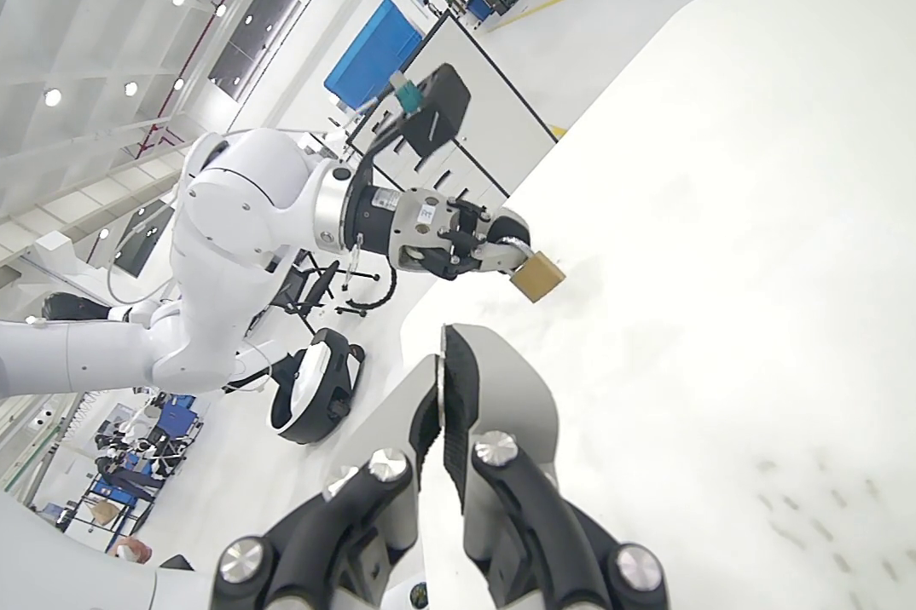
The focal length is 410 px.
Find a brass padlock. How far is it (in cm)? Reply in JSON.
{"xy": [540, 274], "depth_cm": 38.9}
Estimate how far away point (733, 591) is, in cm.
17.9
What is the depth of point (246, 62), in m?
5.160
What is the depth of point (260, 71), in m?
5.219
